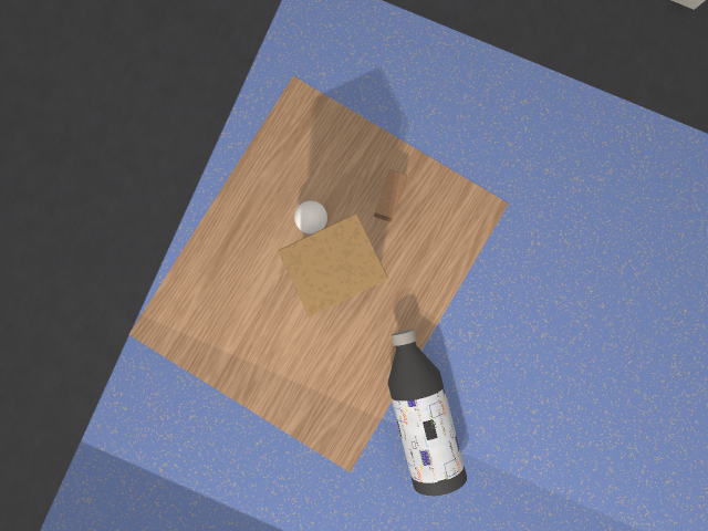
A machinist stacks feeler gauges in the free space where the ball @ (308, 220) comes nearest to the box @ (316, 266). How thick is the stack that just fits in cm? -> 2.4 cm
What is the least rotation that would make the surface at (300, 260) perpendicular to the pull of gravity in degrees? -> 0 deg
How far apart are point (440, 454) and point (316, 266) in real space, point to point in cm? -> 27.2 cm
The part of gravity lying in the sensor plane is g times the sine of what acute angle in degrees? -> 4 deg
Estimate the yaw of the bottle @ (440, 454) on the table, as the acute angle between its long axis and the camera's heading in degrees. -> 17 deg
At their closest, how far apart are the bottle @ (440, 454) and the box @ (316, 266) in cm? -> 6.6 cm
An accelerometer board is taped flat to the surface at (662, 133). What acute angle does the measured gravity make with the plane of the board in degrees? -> 90 deg
